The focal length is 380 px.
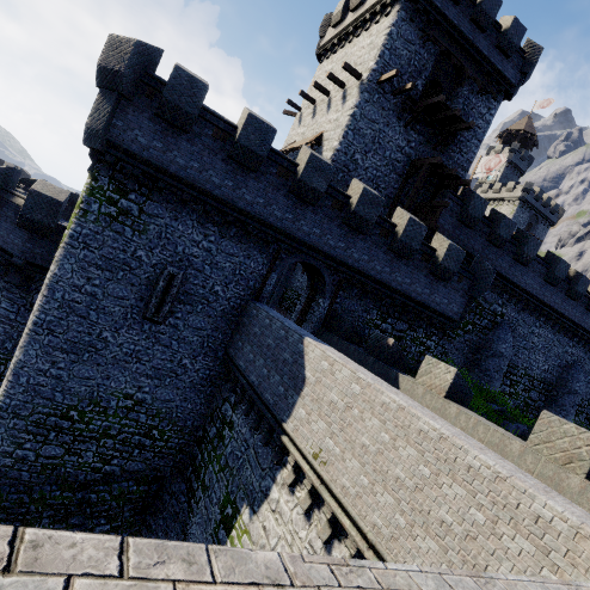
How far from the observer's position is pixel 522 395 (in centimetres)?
3194

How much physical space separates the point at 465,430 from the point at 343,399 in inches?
159

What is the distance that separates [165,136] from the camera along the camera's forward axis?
14080 mm

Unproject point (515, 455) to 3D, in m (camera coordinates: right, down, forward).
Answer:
(5.38, 3.96, 9.76)

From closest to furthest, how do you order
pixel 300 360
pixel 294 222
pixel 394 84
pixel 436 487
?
pixel 436 487 → pixel 300 360 → pixel 294 222 → pixel 394 84

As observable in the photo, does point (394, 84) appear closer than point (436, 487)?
No

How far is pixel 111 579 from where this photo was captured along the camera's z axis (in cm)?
129

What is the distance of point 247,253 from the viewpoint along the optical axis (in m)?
16.9

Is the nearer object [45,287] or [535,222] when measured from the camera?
[45,287]

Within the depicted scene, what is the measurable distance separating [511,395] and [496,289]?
943 centimetres

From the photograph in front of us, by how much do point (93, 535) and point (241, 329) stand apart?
596 inches

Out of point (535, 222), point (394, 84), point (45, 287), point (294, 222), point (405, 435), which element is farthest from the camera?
point (535, 222)

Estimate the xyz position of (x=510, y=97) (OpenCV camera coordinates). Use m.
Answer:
(14.36, -13.26, 27.12)

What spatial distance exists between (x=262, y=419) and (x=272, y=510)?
2.99 metres

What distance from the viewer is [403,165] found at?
2481 cm

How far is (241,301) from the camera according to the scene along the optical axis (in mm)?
17189

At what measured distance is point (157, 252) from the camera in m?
15.2

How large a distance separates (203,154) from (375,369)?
1062 centimetres

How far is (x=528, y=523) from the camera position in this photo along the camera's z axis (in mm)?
5529

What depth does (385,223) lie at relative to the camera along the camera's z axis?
1903 cm

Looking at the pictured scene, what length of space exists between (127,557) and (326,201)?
17.0 meters

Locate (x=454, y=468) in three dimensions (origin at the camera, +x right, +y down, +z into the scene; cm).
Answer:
(268, 296, 666)

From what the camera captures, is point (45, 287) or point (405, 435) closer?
point (405, 435)
